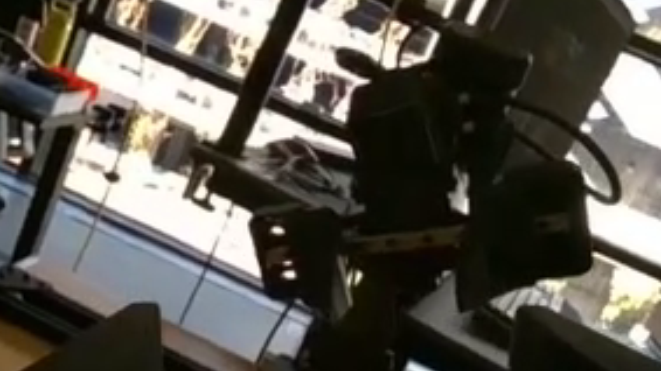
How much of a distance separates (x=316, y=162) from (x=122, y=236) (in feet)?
7.274

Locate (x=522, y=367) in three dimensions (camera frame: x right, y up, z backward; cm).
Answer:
(2.5, -2.5, -10.3)

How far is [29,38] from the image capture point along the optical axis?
2.436 metres

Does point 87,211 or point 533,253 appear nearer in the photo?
point 533,253

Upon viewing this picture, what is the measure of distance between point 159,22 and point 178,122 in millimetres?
473

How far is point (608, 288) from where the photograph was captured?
3491 mm

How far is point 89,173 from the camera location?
355.8cm

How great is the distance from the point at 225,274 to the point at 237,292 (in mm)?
139

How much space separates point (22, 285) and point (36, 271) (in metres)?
0.045

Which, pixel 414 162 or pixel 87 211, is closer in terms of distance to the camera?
pixel 414 162

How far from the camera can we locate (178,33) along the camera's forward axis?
3476 mm

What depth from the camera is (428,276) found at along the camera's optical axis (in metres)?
0.475

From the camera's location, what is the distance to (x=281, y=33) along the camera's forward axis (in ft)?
4.046

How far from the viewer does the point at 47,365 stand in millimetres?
81

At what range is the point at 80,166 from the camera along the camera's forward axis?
11.711 ft

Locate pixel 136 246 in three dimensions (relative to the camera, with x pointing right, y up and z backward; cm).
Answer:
(-90.4, -28.1, -342.7)

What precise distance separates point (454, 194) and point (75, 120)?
76.52 inches

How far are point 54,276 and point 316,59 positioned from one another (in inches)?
100.84

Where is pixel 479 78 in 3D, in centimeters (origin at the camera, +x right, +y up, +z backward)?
(9.3, 6.8, -49.1)

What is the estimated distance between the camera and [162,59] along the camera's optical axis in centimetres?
348.1
